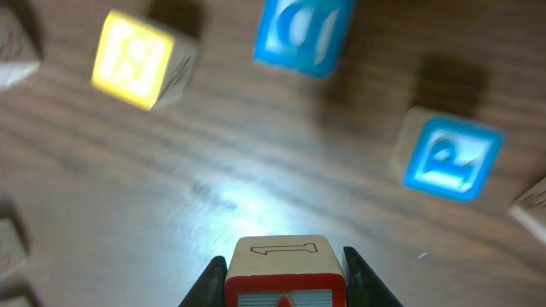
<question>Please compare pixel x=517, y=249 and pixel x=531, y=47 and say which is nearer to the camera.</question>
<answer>Pixel x=531, y=47.</answer>
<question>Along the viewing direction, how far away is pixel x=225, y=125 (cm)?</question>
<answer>About 16.8 cm.</answer>
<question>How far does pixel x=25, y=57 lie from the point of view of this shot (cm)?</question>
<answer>About 16.5 cm.</answer>
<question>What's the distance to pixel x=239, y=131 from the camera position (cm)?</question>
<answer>About 16.8 cm.</answer>
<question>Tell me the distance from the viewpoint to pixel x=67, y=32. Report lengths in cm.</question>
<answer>About 16.6 cm.</answer>
